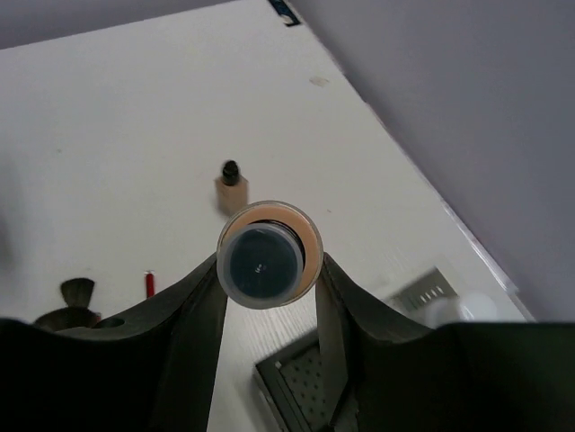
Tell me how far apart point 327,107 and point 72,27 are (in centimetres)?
50.2

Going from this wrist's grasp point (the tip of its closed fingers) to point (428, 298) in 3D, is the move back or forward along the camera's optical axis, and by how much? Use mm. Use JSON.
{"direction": "forward", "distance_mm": 201}

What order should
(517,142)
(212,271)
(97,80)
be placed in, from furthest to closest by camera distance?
1. (97,80)
2. (517,142)
3. (212,271)

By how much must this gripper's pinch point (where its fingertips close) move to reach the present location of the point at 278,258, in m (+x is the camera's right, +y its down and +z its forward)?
(0.004, -0.005, -0.040)

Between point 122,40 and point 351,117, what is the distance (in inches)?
17.27

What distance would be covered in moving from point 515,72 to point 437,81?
115 mm

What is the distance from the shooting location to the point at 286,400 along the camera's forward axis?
0.285 metres

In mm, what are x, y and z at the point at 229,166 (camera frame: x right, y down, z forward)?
(-70, -66, 422)

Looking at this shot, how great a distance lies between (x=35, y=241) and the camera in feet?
1.490

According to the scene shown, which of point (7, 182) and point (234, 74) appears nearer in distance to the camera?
point (7, 182)

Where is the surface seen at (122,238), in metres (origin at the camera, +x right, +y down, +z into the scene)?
(-0.220, 0.023, 0.467)

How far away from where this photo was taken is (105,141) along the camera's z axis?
0.534 meters

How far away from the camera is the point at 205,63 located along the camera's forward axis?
0.628 m

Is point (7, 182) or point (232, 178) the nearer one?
point (232, 178)

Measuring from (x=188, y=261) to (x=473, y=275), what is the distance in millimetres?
395

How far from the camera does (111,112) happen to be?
1.837 ft

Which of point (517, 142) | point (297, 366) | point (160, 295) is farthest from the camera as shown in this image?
point (517, 142)

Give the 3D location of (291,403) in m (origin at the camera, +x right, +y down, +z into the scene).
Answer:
(0.003, 0.148, 0.283)

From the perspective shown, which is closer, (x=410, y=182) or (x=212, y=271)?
(x=212, y=271)

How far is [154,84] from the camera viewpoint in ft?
1.951

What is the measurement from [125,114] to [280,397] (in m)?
0.489

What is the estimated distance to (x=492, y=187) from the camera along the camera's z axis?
0.474 meters

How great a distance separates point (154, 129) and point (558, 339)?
591mm

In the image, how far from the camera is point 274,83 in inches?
24.52

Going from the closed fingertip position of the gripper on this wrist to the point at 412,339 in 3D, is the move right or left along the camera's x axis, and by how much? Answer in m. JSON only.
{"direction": "right", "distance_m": 0.022}

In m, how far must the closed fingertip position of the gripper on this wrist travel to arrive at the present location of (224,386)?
0.312

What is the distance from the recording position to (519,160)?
1.389ft
